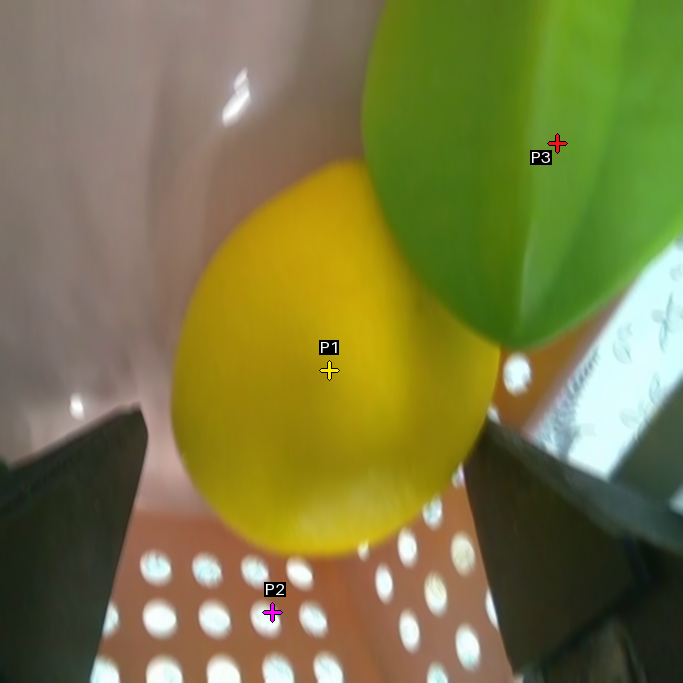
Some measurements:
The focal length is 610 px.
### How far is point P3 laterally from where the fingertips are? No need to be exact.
right 4 centimeters

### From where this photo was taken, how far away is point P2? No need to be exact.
~17 centimeters

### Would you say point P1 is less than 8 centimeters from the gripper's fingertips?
yes

